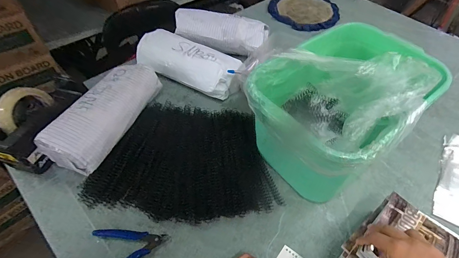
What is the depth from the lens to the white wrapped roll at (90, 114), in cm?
55.2
